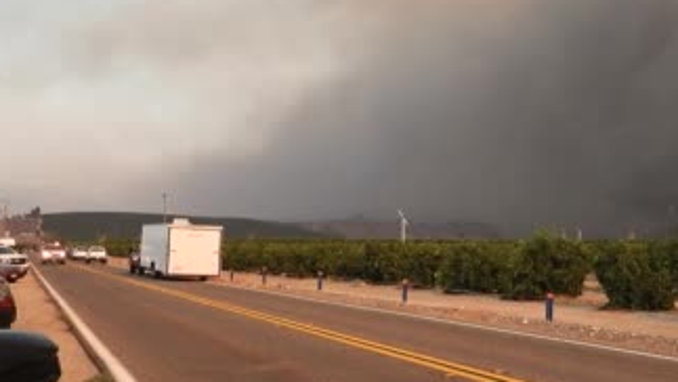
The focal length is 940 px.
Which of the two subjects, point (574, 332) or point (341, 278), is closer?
point (574, 332)

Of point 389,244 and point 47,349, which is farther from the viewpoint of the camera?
point 389,244

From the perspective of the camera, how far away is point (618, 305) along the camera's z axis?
1334 inches

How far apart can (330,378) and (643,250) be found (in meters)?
26.2

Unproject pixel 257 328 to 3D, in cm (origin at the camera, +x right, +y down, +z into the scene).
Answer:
(-176, 297, 2032)

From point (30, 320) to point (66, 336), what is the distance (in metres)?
4.43

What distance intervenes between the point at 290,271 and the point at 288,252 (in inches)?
57.7

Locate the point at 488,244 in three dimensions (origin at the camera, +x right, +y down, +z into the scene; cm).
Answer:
(726, 261, 4552)

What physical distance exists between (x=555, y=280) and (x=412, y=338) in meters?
23.3

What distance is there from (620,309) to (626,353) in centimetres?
1837

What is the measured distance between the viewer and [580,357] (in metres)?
15.1

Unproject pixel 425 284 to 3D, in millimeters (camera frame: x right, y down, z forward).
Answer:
(4749, 5157, 51645)

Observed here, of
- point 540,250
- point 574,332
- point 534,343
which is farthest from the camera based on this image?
point 540,250

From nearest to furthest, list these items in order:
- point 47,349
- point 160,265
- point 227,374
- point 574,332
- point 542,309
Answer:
point 47,349 < point 227,374 < point 574,332 < point 542,309 < point 160,265

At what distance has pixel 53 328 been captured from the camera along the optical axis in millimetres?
20444

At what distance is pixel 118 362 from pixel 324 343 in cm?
421

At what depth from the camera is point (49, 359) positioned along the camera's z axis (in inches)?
109

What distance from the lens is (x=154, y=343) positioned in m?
17.4

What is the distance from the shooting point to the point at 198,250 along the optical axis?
182 ft

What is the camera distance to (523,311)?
32105mm

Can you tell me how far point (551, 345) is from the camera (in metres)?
17.3

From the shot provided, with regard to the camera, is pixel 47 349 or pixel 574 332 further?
pixel 574 332

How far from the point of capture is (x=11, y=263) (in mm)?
49590
